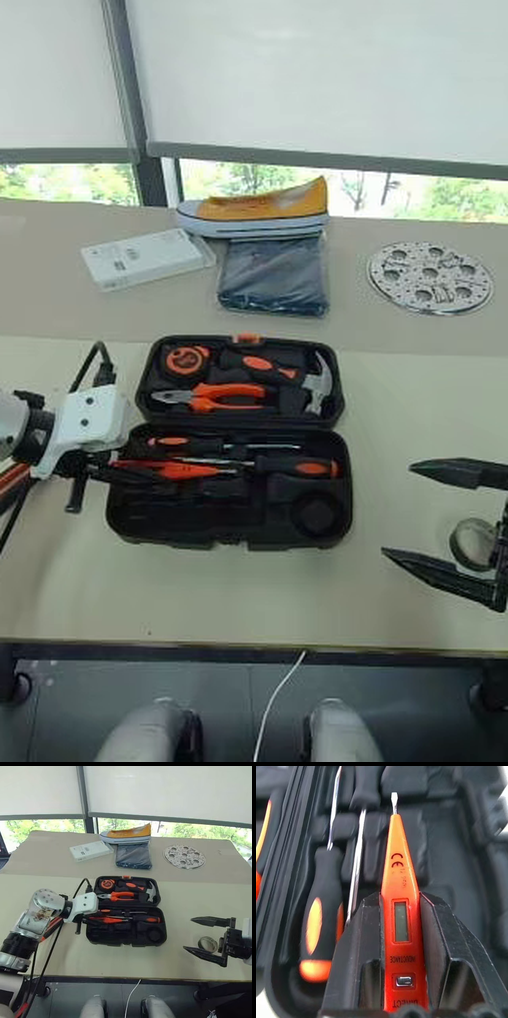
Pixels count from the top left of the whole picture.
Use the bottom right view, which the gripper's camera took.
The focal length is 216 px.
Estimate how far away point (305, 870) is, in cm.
14.3
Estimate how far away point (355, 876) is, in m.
0.140
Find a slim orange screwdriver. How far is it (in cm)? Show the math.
Location: (396, 893)
Edge pixels: (382, 902), (419, 901)
Size in pixels = sqrt((419 - 382)^2 + (902 - 901)^2) = 37 px
True size: about 1.5 cm
Depth = focal length * true size / size in pixels = 216 * 1.5 / 37 = 8.8 cm
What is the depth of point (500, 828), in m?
0.126
